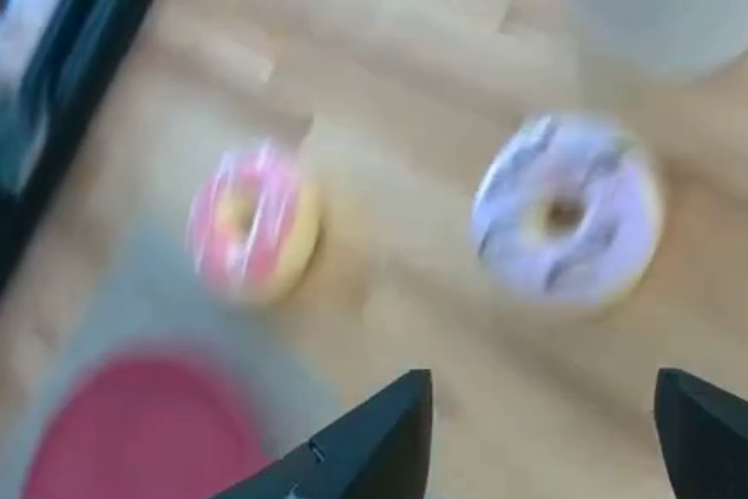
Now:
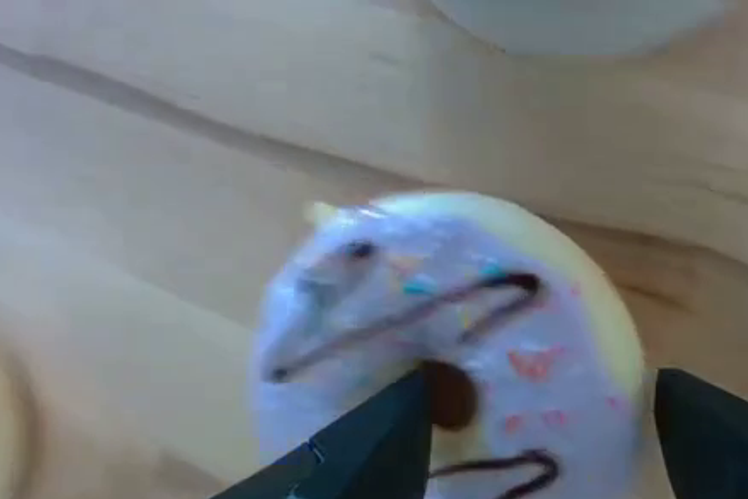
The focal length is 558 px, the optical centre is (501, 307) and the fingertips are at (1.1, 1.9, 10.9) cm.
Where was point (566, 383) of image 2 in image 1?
[622, 205]
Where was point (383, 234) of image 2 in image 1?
[560, 120]
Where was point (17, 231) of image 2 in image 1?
[346, 134]
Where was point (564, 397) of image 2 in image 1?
[620, 210]
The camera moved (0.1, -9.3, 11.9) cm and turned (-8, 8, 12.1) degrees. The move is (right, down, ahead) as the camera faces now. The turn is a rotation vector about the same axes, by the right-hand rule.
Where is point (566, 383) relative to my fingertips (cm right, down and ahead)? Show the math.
Match in image 1: (622, 205)
Lens distortion: small
With the camera's turn undone = (622, 205) rotated by (8, -8, -12.1) degrees = (513, 109)
Parallax in y = 109 − 383 = -274 px
Pixels from centre = 109 − 307 = -198 px
Depth = (focal length × move down − pixels from centre × move ahead) ÷ parallax = (558 × (-9.3) − (-198) × 11.9) ÷ (-274) = (-5189.4 − (-2356.2)) ÷ (-274) = -2833.2 ÷ (-274) = 10.3 cm
Right of the camera = (x − centre x) × depth ÷ focal length = (566 − 501) × 10.3 ÷ 558 = 1.2 cm
Down from the camera = (y − centre y) × depth ÷ focal length = (383 − 307) × 10.3 ÷ 558 = 1.4 cm
From the fingertips = (right, down, depth) − fingertips = (1.2, 1.4, 10.3) − (1.1, 1.9, 10.9) = (0.1, -0.5, -0.6) cm
Between the fingers? yes
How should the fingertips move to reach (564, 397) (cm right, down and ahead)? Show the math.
Match in image 1: (620, 210)
Lens distortion: small
With the camera's turn undone = (620, 210) rotated by (8, -8, -12.1) degrees = (512, 115)
Parallax in y = 115 − 397 = -282 px
Pixels from centre = 115 − 307 = -192 px
Depth = (focal length × move down − pixels from centre × move ahead) ÷ parallax = (558 × (-9.3) − (-192) × 11.9) ÷ (-282) = (-5189.4 − (-2284.8)) ÷ (-282) = -2904.6 ÷ (-282) = 10.3 cm
Right of the camera = (x − centre x) × depth ÷ focal length = (564 − 501) × 10.3 ÷ 558 = 1.2 cm
Down from the camera = (y − centre y) × depth ÷ focal length = (397 − 307) × 10.3 ÷ 558 = 1.7 cm
From the fingertips = (right, down, depth) − fingertips = (1.2, 1.7, 10.3) − (1.1, 1.9, 10.9) = (0.1, -0.2, -0.6) cm
Between the fingers? yes
